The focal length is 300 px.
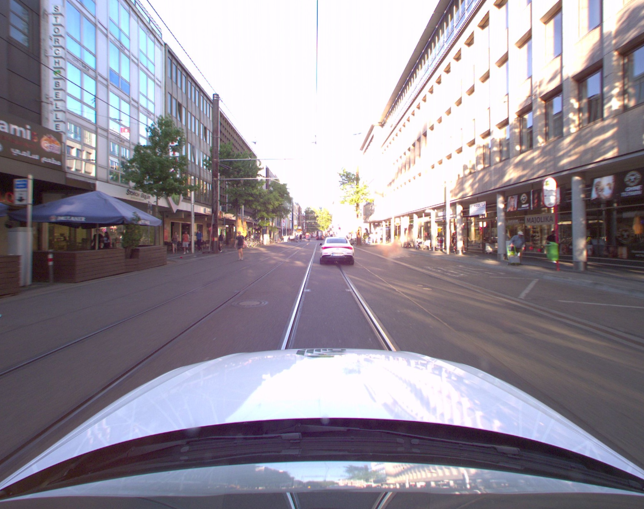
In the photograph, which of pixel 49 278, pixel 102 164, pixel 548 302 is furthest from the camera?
pixel 102 164

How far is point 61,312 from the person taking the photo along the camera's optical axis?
6.07 meters

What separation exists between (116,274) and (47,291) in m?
3.53

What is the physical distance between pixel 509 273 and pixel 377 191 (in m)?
36.7

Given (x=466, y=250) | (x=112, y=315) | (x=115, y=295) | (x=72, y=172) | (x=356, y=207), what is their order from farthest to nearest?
(x=356, y=207) > (x=466, y=250) > (x=72, y=172) > (x=115, y=295) > (x=112, y=315)

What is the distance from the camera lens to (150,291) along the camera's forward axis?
8.46 metres

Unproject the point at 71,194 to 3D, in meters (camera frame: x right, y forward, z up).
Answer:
(-12.43, 14.69, 2.97)

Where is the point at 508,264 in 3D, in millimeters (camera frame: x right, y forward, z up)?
(8551, 14187, -395)

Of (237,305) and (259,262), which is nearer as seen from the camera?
(237,305)

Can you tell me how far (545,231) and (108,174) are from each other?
1298 inches

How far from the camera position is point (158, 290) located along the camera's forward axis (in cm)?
862

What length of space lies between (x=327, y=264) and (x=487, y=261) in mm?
8241

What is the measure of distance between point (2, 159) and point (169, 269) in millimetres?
6625

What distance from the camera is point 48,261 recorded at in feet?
29.5

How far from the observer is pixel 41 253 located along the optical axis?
948cm

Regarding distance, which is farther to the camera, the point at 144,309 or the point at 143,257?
the point at 143,257

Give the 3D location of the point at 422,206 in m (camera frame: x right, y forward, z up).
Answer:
(9.56, 28.80, 4.61)

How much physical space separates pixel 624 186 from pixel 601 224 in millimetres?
5586

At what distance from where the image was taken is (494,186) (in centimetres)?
1702

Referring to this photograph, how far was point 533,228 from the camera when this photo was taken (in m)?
22.3

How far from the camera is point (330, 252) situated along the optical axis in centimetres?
1518

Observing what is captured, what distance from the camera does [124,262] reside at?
12082mm
